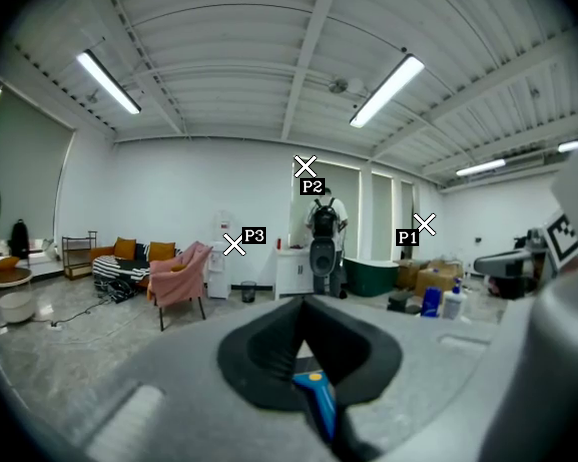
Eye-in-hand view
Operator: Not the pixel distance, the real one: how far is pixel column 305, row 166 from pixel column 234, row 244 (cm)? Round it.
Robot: Estimated: 191 cm.
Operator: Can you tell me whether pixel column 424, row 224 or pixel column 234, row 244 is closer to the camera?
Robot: Looks like pixel column 234, row 244.
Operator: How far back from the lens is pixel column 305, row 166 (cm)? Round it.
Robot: The camera is 274 cm from pixel column 305, row 166.
